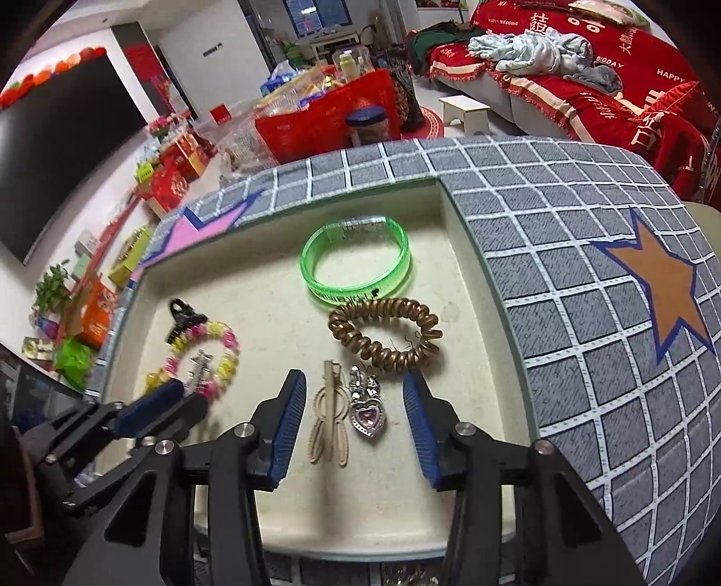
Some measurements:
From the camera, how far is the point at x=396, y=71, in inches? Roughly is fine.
21 in
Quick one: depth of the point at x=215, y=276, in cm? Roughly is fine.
22 cm
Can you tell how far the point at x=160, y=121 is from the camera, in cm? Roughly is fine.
184 cm
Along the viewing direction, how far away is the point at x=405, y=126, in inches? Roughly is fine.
26 in
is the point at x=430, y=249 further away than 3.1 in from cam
Yes
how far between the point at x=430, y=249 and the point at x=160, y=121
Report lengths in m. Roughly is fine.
3.23 m
